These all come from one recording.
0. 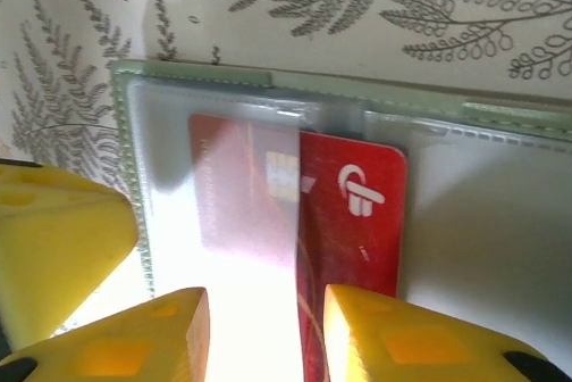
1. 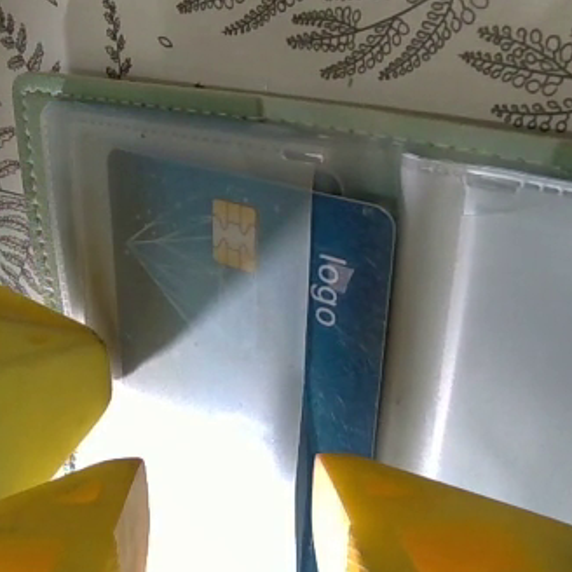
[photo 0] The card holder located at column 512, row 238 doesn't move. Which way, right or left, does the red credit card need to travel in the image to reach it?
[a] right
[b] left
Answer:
a
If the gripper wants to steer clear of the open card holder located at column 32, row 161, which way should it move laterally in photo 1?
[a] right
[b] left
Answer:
a
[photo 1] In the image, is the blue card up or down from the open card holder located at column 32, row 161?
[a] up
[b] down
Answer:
b
